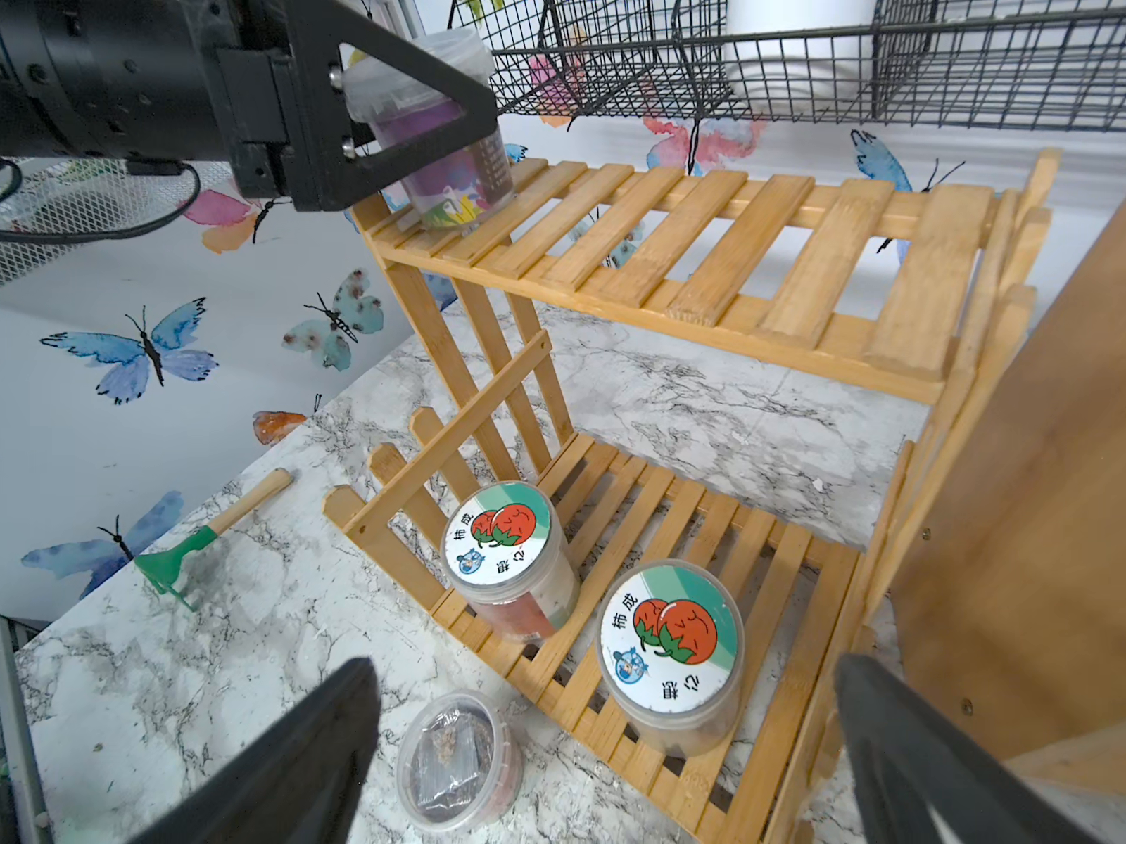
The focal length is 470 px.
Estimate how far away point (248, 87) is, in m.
0.16
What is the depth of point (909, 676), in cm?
31.4
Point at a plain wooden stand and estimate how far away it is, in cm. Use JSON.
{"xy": [941, 341], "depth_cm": 13.3}
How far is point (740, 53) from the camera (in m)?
0.27
